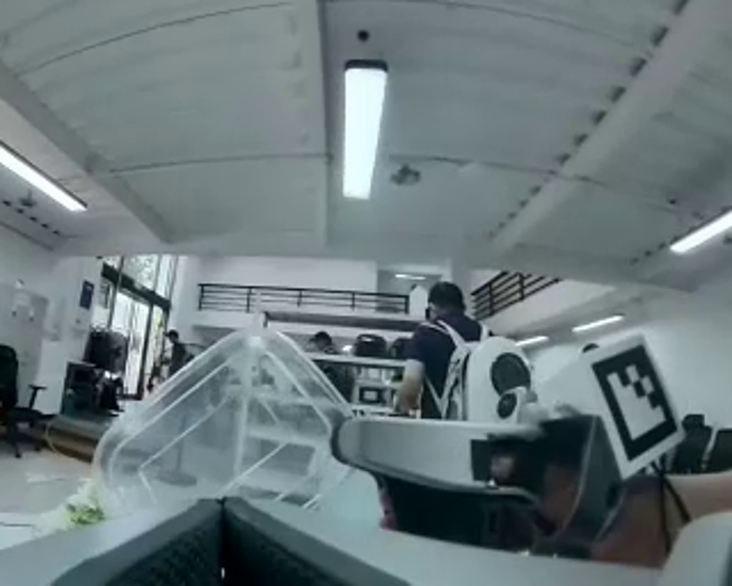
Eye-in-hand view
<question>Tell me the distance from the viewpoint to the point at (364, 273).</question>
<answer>5.36 m</answer>
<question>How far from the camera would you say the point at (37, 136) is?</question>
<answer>1.75 m</answer>
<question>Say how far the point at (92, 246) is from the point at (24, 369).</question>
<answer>1.93 m</answer>
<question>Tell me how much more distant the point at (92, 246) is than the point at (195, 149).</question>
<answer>1.12 m</answer>
